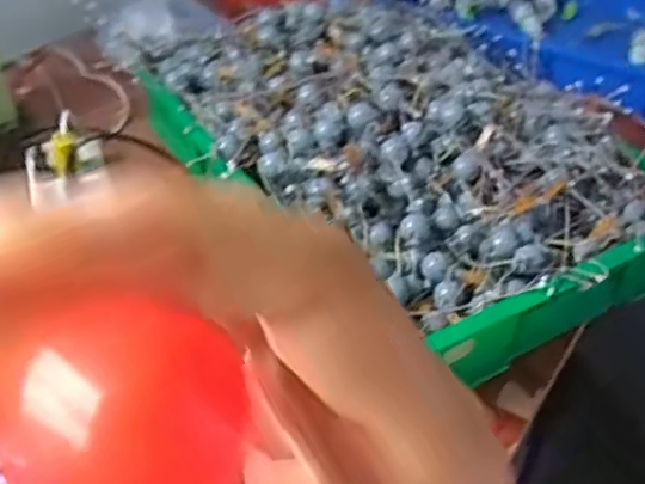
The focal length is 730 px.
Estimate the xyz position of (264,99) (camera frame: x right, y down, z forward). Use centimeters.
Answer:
(-6.0, -15.1, 79.3)

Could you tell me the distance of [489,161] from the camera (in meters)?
0.69

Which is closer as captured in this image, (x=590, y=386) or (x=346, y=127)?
(x=346, y=127)

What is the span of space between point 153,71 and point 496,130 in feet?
1.41

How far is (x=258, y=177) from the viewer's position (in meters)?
0.71

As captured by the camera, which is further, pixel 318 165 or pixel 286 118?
pixel 286 118

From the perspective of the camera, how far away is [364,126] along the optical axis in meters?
0.71

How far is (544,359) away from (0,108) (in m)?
0.68

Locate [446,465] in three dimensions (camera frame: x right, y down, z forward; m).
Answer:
(0.019, 0.034, 0.109)

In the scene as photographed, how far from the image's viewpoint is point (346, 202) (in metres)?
0.67

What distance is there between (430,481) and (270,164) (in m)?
0.59

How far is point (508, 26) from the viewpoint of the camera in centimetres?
135.7

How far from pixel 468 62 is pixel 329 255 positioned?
2.593 ft

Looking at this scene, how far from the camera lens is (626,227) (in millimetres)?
650

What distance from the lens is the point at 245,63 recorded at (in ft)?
2.75

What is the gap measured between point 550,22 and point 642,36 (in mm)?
186

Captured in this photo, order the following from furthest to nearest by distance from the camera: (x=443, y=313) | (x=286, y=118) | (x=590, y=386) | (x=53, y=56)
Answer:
(x=590, y=386) → (x=53, y=56) → (x=286, y=118) → (x=443, y=313)

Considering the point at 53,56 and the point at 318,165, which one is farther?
the point at 53,56

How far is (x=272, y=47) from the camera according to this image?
0.85 meters

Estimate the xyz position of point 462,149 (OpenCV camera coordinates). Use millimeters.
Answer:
(137, -90, 706)

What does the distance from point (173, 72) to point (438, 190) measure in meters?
0.38

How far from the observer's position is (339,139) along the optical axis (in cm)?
71.5

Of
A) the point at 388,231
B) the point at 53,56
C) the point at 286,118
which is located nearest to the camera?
the point at 388,231
